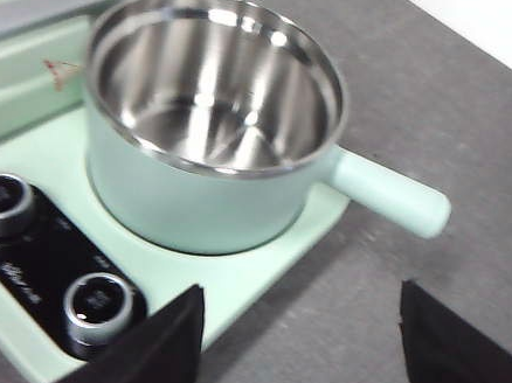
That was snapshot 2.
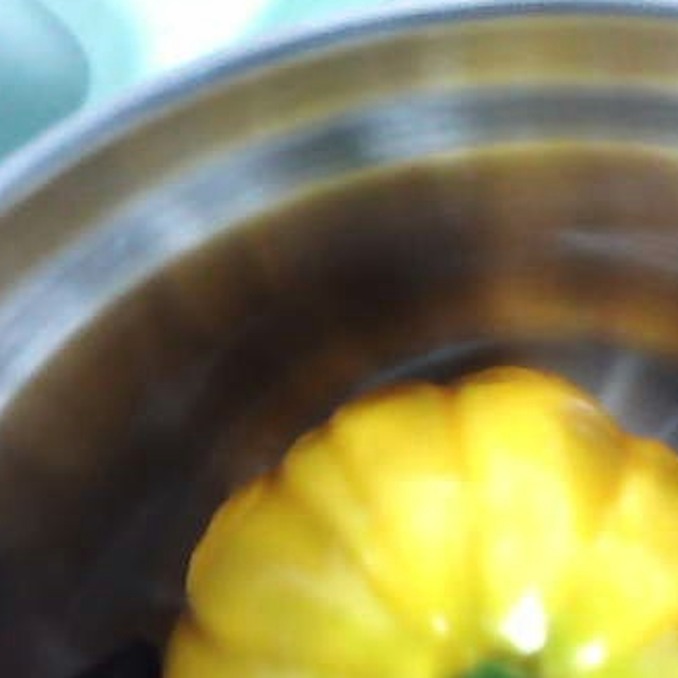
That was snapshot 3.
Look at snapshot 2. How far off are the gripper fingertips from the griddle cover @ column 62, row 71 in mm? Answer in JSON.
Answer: {"estimate_mm": 294}
